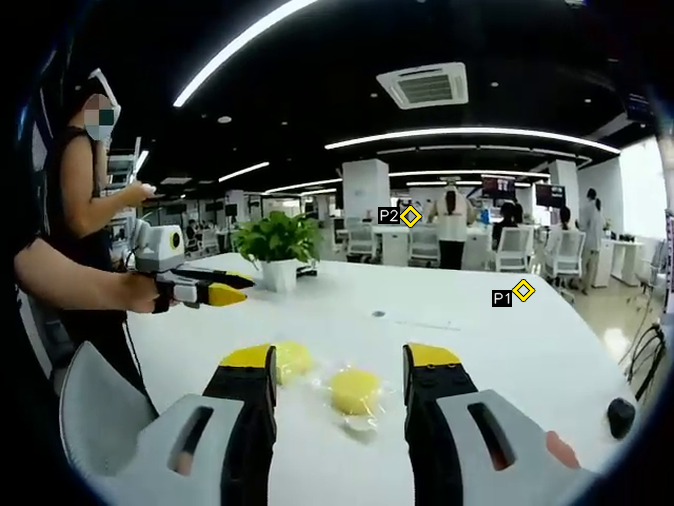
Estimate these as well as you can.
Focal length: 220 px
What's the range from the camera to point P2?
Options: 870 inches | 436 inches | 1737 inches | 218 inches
218 inches
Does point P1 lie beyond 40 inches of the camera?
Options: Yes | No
No
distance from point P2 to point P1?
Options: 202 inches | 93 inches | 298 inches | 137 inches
202 inches
